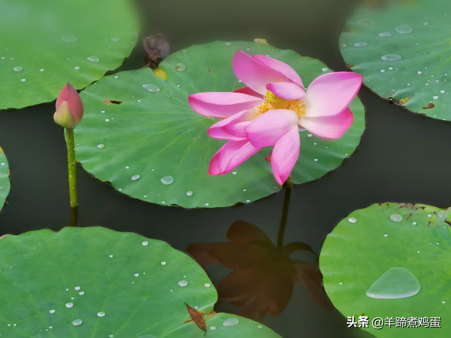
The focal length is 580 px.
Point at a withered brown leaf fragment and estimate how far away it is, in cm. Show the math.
Location: (197, 318)
Edges: (186, 303), (206, 333)
Apparent size = sqrt((206 - 186)**2 + (333 - 303)**2) = 36 px
Real size ~ 3.7 cm
Distance = focal length * real size / apparent size = 580 * 3.7 / 36 = 59.6 cm
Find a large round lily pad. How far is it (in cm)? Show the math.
Location: (183, 131)
Edges: (77, 131), (361, 131)
Apparent size = 361 - 77 = 284 px
Real size ~ 35.5 cm
Distance = focal length * real size / apparent size = 580 * 35.5 / 284 = 72.5 cm
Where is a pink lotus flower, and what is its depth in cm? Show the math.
Location: (274, 112)
Edges: (208, 130), (359, 88)
Apparent size = sqrt((359 - 208)**2 + (130 - 88)**2) = 157 px
Real size ~ 16.8 cm
Distance = focal length * real size / apparent size = 580 * 16.8 / 157 = 62.1 cm
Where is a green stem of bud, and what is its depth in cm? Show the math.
Location: (72, 175)
Edges: (70, 129), (74, 226)
Apparent size = sqrt((74 - 70)**2 + (226 - 129)**2) = 97 px
Real size ~ 11.0 cm
Distance = focal length * real size / apparent size = 580 * 11.0 / 97 = 65.8 cm
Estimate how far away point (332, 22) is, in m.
0.955
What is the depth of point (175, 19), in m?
0.969
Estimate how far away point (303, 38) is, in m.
0.926
